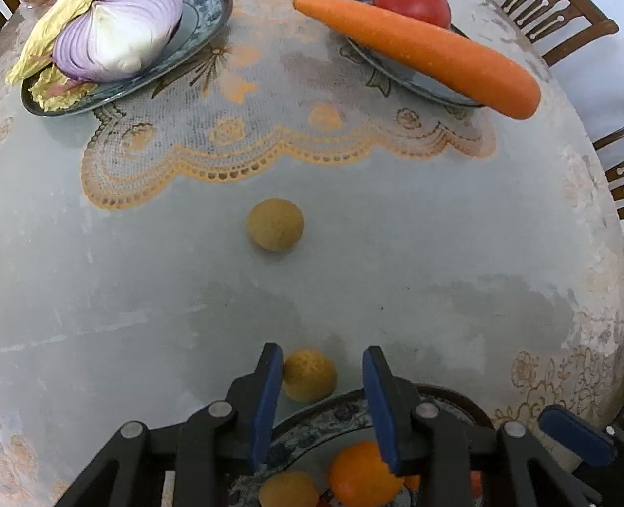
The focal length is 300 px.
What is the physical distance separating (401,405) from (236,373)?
3.32 inches

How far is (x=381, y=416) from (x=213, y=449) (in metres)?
0.05

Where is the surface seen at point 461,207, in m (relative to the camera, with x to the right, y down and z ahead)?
(0.098, -0.032, 0.177)

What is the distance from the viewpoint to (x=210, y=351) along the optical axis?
132 millimetres

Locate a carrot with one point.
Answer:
[420, 53]

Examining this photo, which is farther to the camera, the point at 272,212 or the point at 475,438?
the point at 272,212

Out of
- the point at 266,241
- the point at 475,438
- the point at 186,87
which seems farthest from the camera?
the point at 186,87

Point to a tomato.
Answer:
(413, 2)

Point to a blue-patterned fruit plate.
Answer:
[306,424]

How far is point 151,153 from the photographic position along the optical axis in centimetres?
14.6

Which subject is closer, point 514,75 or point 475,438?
point 475,438

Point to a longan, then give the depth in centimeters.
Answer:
(289, 495), 9.9 centimeters

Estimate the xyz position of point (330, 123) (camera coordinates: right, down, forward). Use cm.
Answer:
(1.1, -8.0, 17.1)

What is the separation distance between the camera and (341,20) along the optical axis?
0.15 meters

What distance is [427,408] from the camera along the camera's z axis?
0.241ft

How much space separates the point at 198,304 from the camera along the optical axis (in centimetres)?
13.6

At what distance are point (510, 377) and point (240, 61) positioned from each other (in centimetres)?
28.7

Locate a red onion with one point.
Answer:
(120, 36)

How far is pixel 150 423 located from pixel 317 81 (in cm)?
22.6

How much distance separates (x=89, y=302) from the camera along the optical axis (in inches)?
4.86

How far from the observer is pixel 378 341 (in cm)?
14.8

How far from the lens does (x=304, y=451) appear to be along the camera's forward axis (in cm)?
12.1
